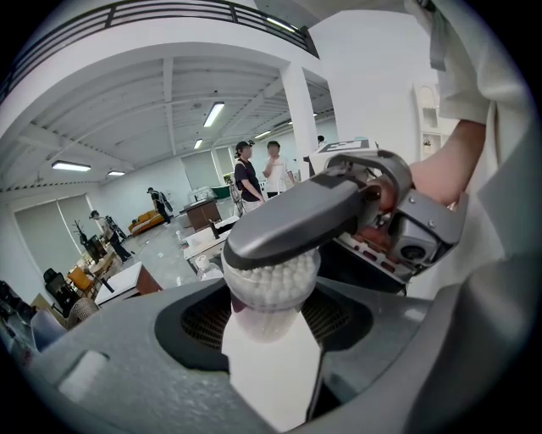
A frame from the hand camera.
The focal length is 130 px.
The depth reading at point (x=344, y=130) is 1.84m.
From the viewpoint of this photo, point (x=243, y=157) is 1.80m away.
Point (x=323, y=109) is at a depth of 3.74m.
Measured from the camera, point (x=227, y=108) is 2.72m away.
